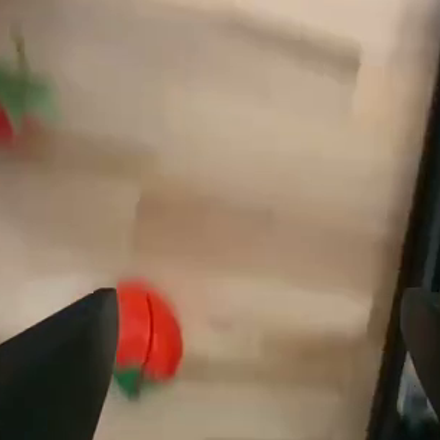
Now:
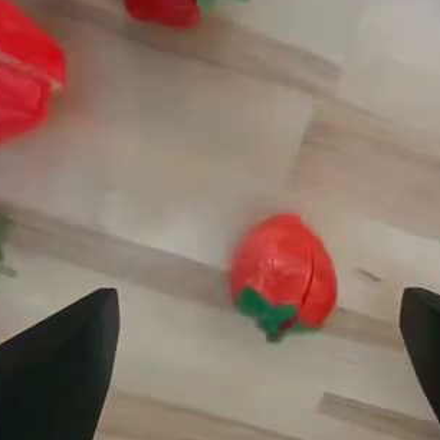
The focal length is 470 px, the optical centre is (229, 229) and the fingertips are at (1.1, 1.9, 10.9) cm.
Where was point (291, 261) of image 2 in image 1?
[131, 325]
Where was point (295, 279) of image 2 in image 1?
[136, 340]
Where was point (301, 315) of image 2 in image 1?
[146, 372]
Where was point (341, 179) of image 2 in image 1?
[177, 241]
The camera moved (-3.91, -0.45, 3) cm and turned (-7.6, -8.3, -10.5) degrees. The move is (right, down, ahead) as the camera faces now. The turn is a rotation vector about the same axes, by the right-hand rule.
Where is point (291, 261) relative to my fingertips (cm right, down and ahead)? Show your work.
Match in image 1: (131, 325)
Lens distortion: small
Corrected for the turn = (131, 325) rotated by (7.6, 8.3, 10.5) degrees = (192, 248)
Disparity in x = 192 - 291 = -99 px
Pixels from centre = 192 - 229 = -37 px
Depth = (focal length * move right - pixels from centre * move ahead) / disparity = (470 * (-3.91) - (-37) * 3) / (-99) = (-1837.7 - (-111)) / (-99) = -1726.7 / (-99) = 17.4 cm
Right of the camera = (x - centre x) * depth / focal length = (291 - 229) * 17.4 / 470 = 2.3 cm
Down from the camera = (y - centre y) * depth / focal length = (261 - 229) * 17.4 / 470 = 1.2 cm
Offset = (right, down, depth) - fingertips = (2.3, 1.2, 17.4) - (1.1, 1.9, 10.9) = (1.2, -0.7, 6.5) cm
Between the fingers? no
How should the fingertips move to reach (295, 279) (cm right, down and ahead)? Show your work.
Match in image 1: (136, 340)
Lens distortion: small
Corrected for the turn = (136, 340) rotated by (7.6, 8.3, 10.5) degrees = (194, 263)
Disparity in x = 194 - 295 = -101 px
Pixels from centre = 194 - 229 = -35 px
Depth = (focal length * move right - pixels from centre * move ahead) / disparity = (470 * (-3.91) - (-35) * 3) / (-101) = (-1837.7 - (-105)) / (-101) = -1732.7 / (-101) = 17.2 cm
Right of the camera = (x - centre x) * depth / focal length = (295 - 229) * 17.2 / 470 = 2.4 cm
Down from the camera = (y - centre y) * depth / focal length = (279 - 229) * 17.2 / 470 = 1.8 cm
Offset = (right, down, depth) - fingertips = (2.4, 1.8, 17.2) - (1.1, 1.9, 10.9) = (1.3, -0.1, 6.3) cm
Between the fingers? no
